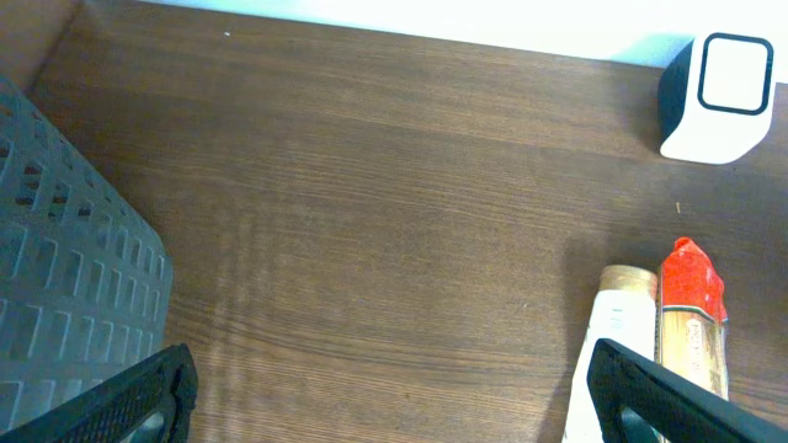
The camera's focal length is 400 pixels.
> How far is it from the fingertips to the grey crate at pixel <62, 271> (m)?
0.249
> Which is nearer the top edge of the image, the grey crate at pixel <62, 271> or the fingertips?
the grey crate at pixel <62, 271>
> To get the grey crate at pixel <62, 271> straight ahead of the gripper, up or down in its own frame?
down
